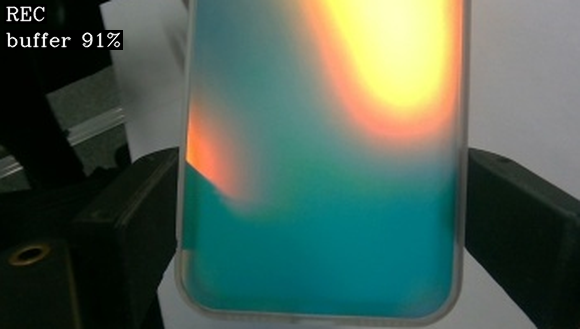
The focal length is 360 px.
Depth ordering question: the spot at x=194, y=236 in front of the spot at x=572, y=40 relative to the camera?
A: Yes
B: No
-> A: Yes
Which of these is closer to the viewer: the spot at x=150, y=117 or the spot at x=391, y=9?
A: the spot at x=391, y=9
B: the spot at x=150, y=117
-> A: the spot at x=391, y=9
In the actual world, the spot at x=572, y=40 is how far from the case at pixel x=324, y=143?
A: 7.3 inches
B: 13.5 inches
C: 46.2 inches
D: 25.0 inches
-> B: 13.5 inches
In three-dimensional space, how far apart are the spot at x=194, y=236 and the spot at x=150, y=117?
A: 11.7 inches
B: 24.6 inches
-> A: 11.7 inches
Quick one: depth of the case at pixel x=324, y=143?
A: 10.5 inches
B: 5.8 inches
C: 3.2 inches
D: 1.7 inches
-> C: 3.2 inches
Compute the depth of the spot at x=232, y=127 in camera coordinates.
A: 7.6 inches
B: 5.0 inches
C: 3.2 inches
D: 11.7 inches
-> C: 3.2 inches
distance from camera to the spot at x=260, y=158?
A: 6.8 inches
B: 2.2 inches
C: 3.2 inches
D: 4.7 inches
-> C: 3.2 inches
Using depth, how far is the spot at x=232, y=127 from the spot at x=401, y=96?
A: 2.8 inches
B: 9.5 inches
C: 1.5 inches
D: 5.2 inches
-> C: 1.5 inches
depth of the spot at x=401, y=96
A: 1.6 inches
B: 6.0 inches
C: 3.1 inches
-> C: 3.1 inches
